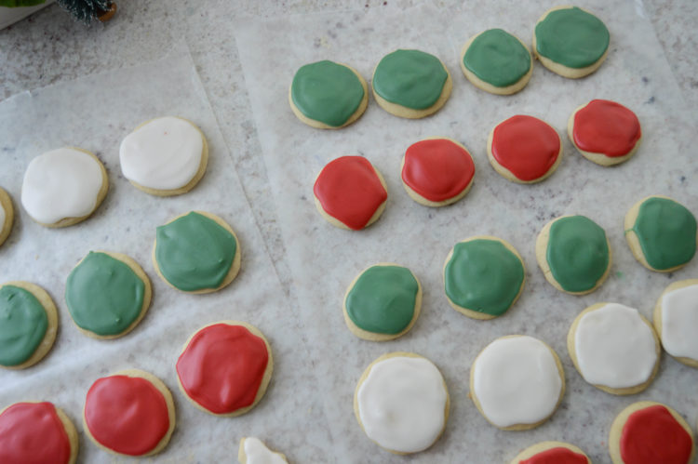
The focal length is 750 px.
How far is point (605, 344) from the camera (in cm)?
46.0
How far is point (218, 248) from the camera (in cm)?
48.0
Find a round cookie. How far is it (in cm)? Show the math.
Pixel: (402, 403)
Edge pixels: (391, 352), (413, 452)
Apparent size = √((413 - 391)² + (452 - 352)²) = 102 px
Actual size ≈ 6.2 cm
Distance = focal length · actual size / apparent size = 750 · 6.2 / 102 = 45.6 cm
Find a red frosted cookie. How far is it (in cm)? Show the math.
Pixel: (225, 368)
Edge pixels: (194, 404), (259, 331)
Apparent size = √((259 - 194)² + (404 - 331)²) = 98 px
Actual size ≈ 6.1 cm
Distance = focal length · actual size / apparent size = 750 · 6.1 / 98 = 46.7 cm
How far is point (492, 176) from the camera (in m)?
0.497
